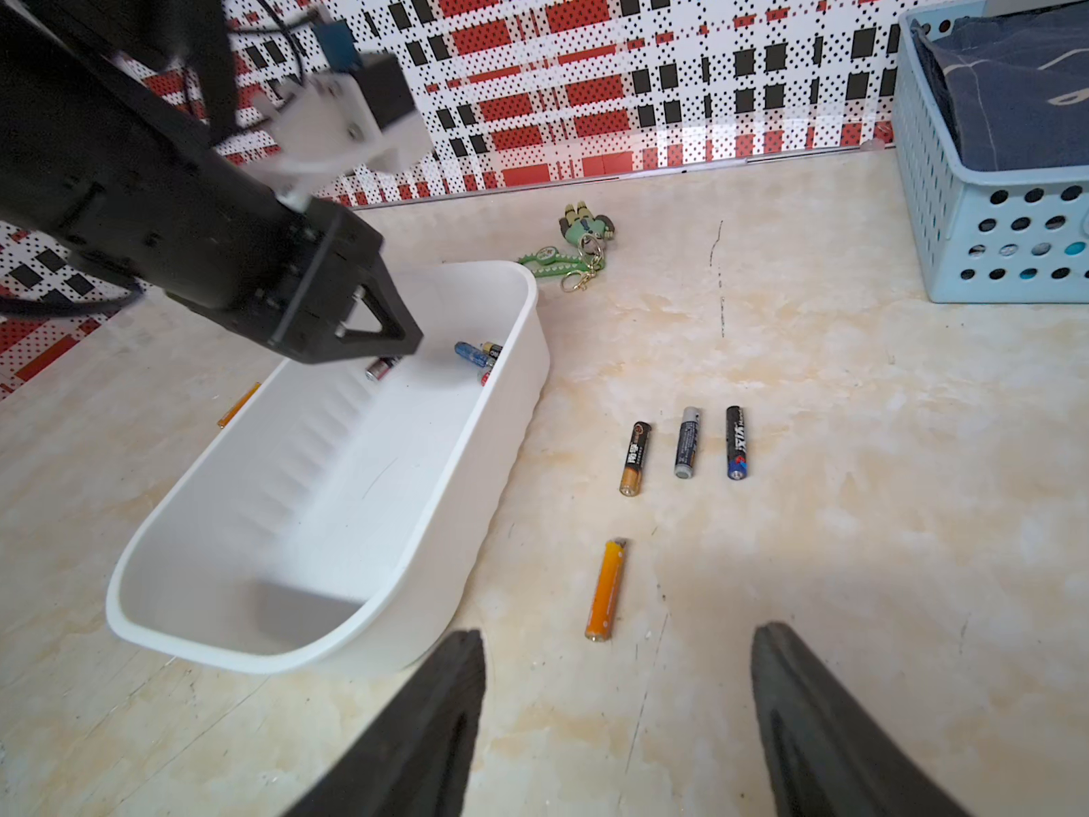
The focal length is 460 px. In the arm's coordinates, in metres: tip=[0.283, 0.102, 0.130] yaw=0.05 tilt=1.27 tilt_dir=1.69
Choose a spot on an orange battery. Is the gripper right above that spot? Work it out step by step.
Orange battery: pixel (614, 551)
Spot straight below the gripper: (678, 776)
Error right in the picture ≈ -0.022 m
Error up in the picture ≈ 0.084 m
Picture right, in the arm's axes = (cos(yaw), sin(yaw)) = (cos(0.05), sin(0.05)) = (0.999, 0.050)
Picture up, in the arm's axes = (-sin(yaw), cos(yaw)) = (-0.050, 0.999)
Move = error right × picture right + error up × picture up = -0.022 × (0.999, 0.050) + 0.084 × (-0.050, 0.999) = (-0.026, 0.083) m
New position = tip + move = (0.283, 0.102) + (-0.026, 0.083) = (0.257, 0.185) m
Length of the move = √((-0.026)² + 0.083²) = 0.087 m
Lined up (within 0.02 m)? 0.087 ≥ 0.02, so no
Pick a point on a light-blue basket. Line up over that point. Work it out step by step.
Light-blue basket: pixel (1009, 242)
Spot straight below the gripper: (678, 776)
Error right in the picture ≈ 0.211 m
Error up in the picture ≈ 0.209 m
Picture right, in the arm's axes = (cos(yaw), sin(yaw)) = (cos(0.05), sin(0.05)) = (0.999, 0.050)
Picture up, in the arm's axes = (-sin(yaw), cos(yaw)) = (-0.050, 0.999)
Move = error right × picture right + error up × picture up = 0.211 × (0.999, 0.050) + 0.209 × (-0.050, 0.999) = (0.200, 0.219) m
New position = tip + move = (0.283, 0.102) + (0.200, 0.219) = (0.483, 0.321) m
Length of the move = √(0.200² + 0.219²) = 0.297 m
Already lined up (within 0.02 m)? 0.297 ≥ 0.02, so no
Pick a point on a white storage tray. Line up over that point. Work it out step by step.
White storage tray: pixel (301, 557)
Spot straight below the gripper: (678, 776)
Error right in the picture ≈ -0.217 m
Error up in the picture ≈ 0.103 m
Picture right, in the arm's axes = (cos(yaw), sin(yaw)) = (cos(0.05), sin(0.05)) = (0.999, 0.050)
Picture up, in the arm's axes = (-sin(yaw), cos(yaw)) = (-0.050, 0.999)
Move = error right × picture right + error up × picture up = -0.217 × (0.999, 0.050) + 0.103 × (-0.050, 0.999) = (-0.222, 0.092) m
New position = tip + move = (0.283, 0.102) + (-0.222, 0.092) = (0.061, 0.194) m
Length of the move = √((-0.222)² + 0.092²) = 0.240 m
Already lined up (within 0.02 m)? 0.240 ≥ 0.02, so no
